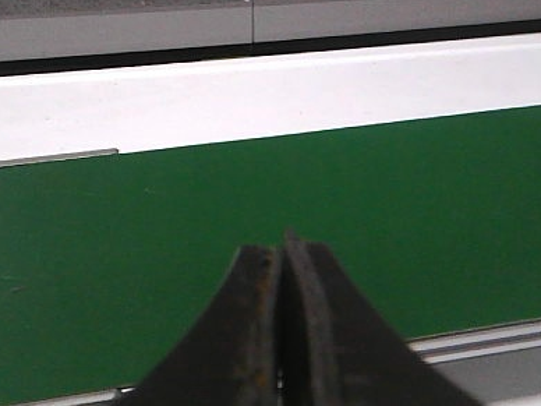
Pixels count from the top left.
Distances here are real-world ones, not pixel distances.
Checking: how far is the spot at (115, 279) from the spot at (211, 257)?
Answer: 4.8 centimetres.
Checking: how far is the spot at (427, 402) from the spot at (204, 85)?
Answer: 51.2 centimetres.
Checking: how far is the spot at (509, 31) from the spot at (91, 119)?
Answer: 38.2 centimetres.
Please tell me the depth of the spot at (115, 279) as seen from the camera.
Answer: 34.6 centimetres.
